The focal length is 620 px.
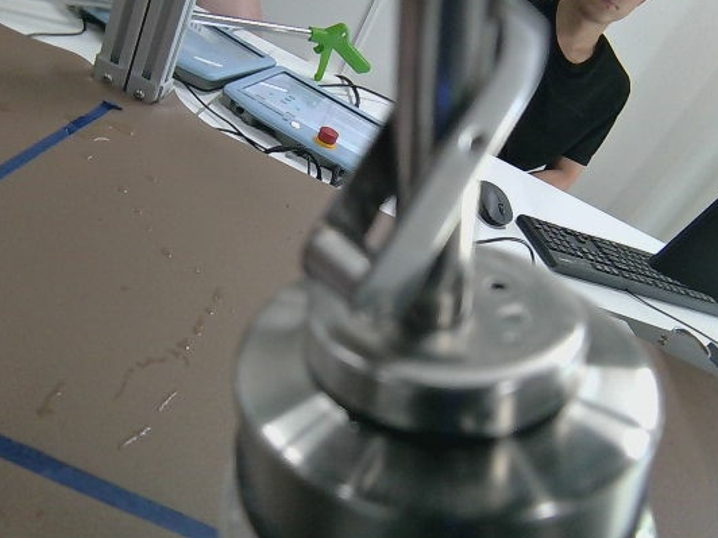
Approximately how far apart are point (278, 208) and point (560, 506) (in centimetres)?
45.6

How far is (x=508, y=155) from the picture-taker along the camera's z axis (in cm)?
157.3

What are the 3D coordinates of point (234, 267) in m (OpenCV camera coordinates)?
(-0.093, -0.001, 0.462)

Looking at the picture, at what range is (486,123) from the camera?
128 mm

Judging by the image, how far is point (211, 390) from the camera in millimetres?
365

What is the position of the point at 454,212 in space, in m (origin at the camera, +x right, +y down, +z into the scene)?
(0.020, -0.012, 0.133)

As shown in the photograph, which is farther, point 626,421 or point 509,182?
point 509,182

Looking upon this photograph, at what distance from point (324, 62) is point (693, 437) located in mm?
881

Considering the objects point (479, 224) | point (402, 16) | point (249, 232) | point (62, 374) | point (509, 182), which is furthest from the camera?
point (509, 182)

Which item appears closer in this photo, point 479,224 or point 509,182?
point 479,224

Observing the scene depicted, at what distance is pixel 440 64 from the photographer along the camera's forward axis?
0.408 feet

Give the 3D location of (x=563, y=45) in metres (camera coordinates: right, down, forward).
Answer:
(0.485, -0.533, 1.474)

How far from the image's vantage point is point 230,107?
907 millimetres

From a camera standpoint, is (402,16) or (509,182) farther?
(509,182)

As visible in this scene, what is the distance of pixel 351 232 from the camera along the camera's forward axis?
0.147 meters

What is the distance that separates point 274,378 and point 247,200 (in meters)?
0.413

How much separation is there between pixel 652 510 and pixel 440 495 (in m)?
0.408

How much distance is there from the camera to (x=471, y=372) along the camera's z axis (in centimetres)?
13.1

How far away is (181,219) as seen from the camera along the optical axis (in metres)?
0.480

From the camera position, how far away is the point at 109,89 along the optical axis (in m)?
0.574

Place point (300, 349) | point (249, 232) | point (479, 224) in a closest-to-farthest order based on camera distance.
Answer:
point (300, 349) < point (249, 232) < point (479, 224)

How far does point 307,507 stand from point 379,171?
0.245ft

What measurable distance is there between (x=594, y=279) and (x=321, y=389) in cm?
95.7
